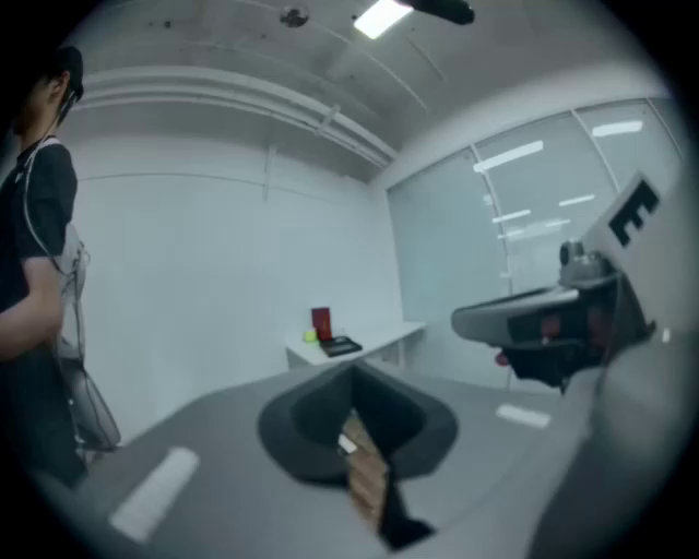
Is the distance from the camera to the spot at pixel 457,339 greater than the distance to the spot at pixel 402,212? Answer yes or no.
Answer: No.
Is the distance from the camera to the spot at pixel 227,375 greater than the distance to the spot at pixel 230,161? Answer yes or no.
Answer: No.
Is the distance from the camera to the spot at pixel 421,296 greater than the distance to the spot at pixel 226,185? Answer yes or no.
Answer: Yes.
